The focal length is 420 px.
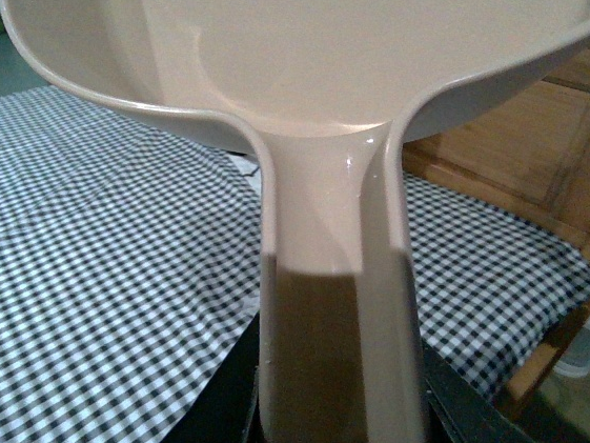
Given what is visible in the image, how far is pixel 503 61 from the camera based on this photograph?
88mm

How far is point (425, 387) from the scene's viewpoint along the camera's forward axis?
0.230ft

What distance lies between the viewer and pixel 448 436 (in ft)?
0.23

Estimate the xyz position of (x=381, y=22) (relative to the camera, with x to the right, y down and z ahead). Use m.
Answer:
(0.035, -0.081, 0.172)

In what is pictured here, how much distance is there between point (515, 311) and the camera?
1.789 ft

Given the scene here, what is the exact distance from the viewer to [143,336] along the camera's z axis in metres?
0.52

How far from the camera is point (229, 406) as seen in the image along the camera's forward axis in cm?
7.0

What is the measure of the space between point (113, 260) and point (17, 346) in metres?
0.17

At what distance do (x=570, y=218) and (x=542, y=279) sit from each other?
12.0 centimetres

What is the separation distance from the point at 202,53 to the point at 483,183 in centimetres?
66.8

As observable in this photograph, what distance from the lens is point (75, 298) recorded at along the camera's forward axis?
0.57 metres

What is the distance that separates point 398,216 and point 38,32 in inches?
5.72

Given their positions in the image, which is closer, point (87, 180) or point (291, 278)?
point (291, 278)

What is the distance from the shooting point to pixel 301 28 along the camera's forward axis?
18.0cm

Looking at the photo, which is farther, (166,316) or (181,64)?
(166,316)

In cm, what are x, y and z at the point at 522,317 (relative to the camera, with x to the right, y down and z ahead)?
(29.5, 12.4, 54.2)

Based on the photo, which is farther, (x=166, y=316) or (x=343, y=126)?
(x=166, y=316)

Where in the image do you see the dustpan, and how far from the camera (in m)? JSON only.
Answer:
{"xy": [310, 37], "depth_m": 0.178}
